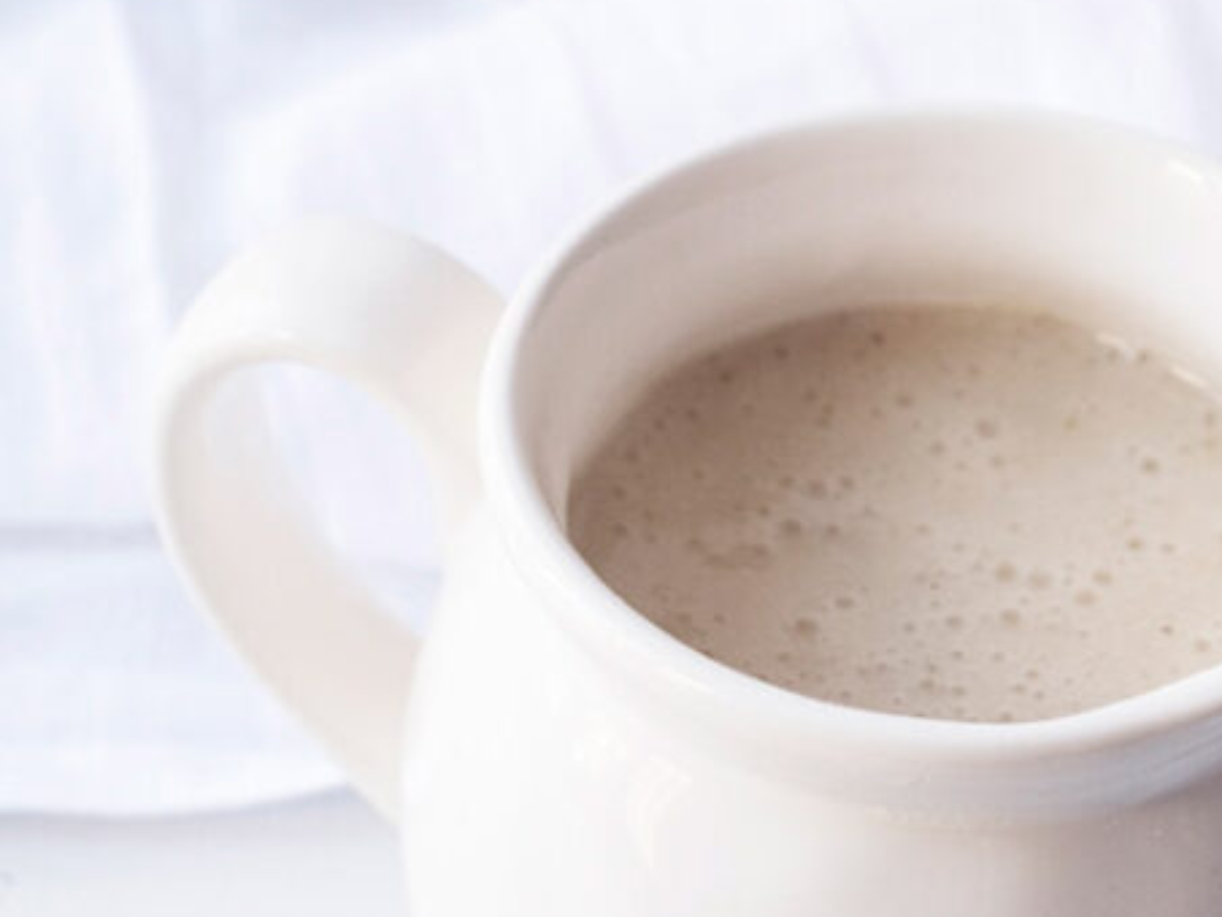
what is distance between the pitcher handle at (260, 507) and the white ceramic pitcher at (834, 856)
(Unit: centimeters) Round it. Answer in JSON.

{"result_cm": 8}

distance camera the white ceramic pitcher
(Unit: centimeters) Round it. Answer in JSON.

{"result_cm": 39}

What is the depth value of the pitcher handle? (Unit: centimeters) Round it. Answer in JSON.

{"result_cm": 44}

